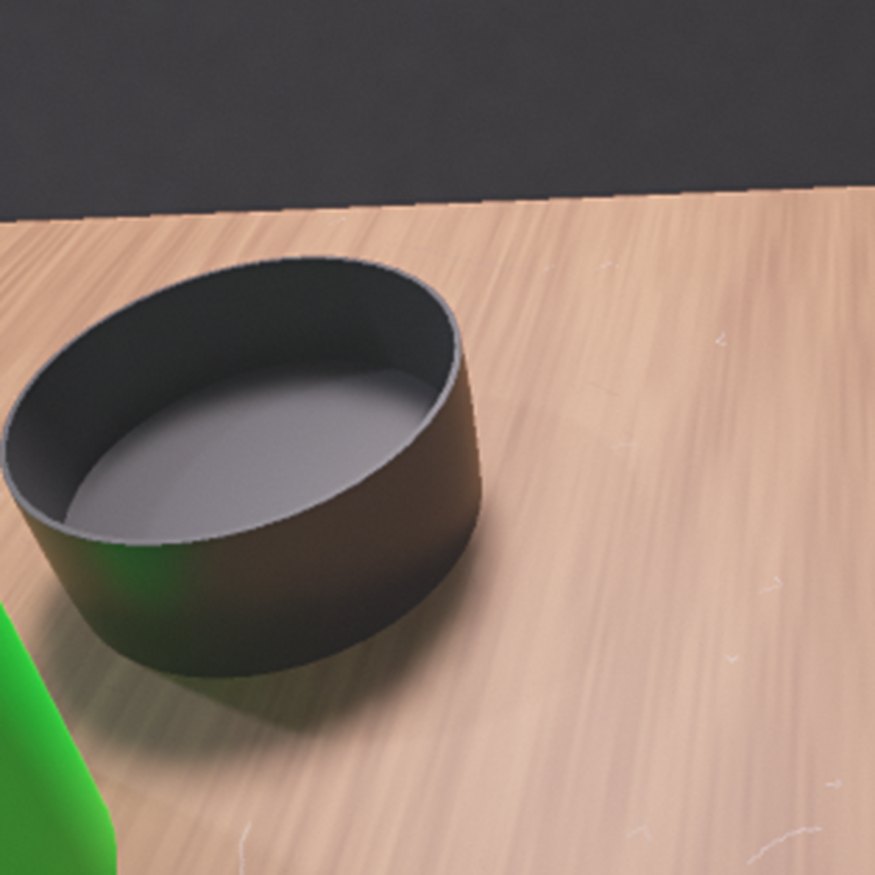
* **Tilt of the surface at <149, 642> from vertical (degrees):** 5
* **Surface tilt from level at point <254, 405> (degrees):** 0
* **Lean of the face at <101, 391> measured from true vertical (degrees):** 2
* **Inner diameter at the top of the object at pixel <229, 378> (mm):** 90
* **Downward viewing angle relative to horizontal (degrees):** 38
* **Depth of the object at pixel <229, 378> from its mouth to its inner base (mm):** 28
